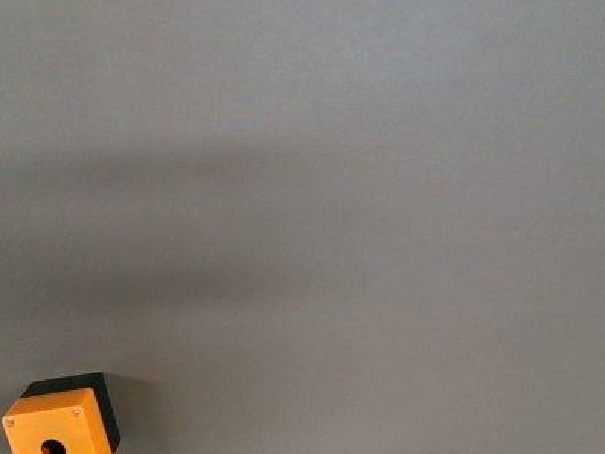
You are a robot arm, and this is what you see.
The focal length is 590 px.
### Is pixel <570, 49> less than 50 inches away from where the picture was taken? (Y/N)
Y

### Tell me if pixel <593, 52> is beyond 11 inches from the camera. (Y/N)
Y

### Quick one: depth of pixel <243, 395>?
21.8 inches

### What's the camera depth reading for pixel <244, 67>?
19.1 inches

